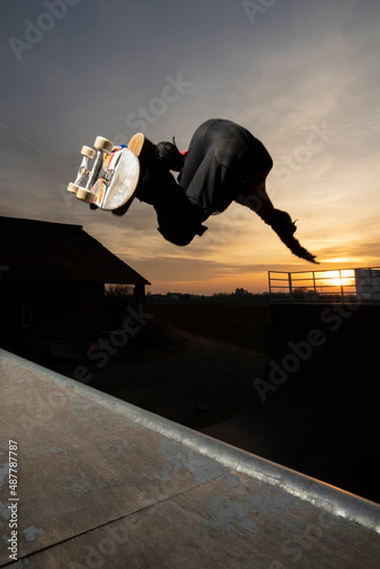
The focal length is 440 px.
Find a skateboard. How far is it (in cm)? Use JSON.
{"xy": [107, 175], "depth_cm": 191.6}
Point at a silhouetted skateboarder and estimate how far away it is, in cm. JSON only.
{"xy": [209, 182], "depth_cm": 180.2}
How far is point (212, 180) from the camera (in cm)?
179.4
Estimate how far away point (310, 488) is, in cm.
150.6
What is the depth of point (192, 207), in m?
1.83
